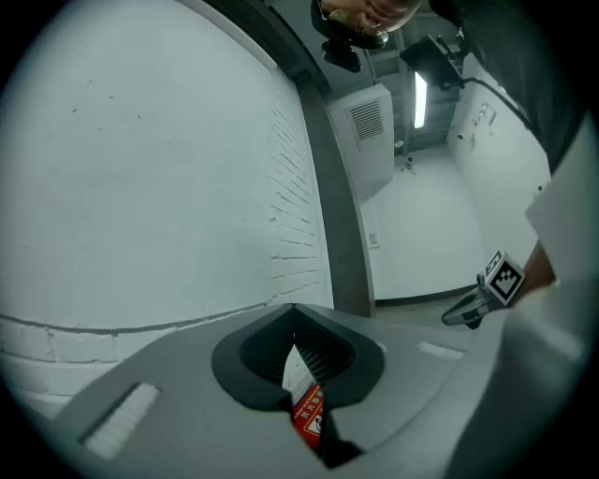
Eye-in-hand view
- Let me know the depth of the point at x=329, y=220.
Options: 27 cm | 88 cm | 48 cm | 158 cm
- 88 cm
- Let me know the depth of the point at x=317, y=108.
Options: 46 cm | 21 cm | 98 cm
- 98 cm
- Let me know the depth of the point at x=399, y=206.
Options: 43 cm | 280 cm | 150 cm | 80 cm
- 280 cm
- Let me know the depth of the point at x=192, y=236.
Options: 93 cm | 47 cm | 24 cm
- 24 cm
